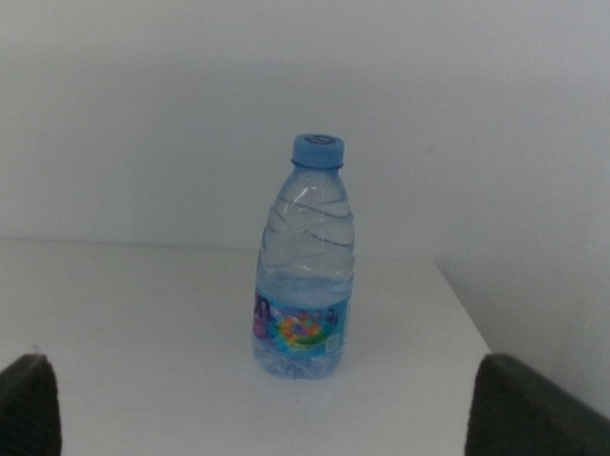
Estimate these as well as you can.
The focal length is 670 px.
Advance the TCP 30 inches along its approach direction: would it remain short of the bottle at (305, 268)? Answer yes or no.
no
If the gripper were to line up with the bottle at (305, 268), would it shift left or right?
right
